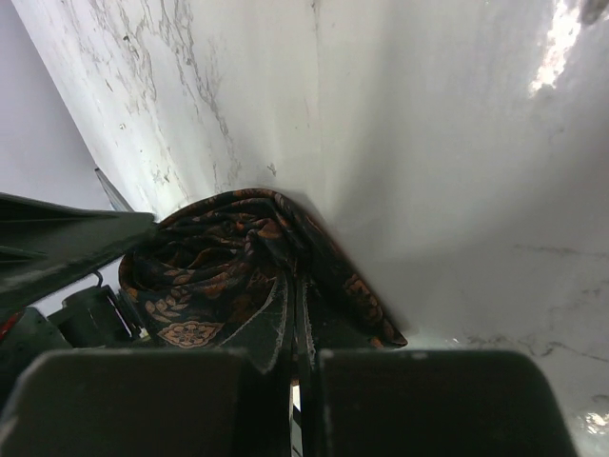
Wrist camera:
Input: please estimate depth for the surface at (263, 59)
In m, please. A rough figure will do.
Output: 0.11 m, roughly.
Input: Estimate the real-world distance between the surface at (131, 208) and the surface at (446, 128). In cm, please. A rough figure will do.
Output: I'd say 52 cm.
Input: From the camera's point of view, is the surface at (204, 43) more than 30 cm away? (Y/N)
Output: N
